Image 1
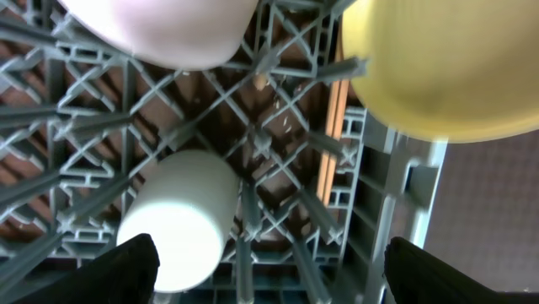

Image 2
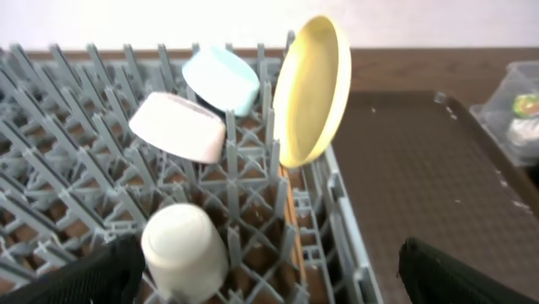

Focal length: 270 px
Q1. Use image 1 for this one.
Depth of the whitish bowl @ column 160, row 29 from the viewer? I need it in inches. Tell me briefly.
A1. About 5.2 in.

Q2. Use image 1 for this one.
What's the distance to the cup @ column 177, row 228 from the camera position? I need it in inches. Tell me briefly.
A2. Estimated at 5.7 in.

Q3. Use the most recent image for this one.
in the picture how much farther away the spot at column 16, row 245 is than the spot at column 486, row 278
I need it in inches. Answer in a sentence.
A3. The spot at column 16, row 245 is 9.0 in farther back.

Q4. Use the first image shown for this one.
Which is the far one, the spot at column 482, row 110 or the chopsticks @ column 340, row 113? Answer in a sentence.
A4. It would be the chopsticks @ column 340, row 113.

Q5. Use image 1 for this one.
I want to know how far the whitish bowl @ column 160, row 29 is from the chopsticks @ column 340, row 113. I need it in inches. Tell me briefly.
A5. Around 6.0 in, point to point.

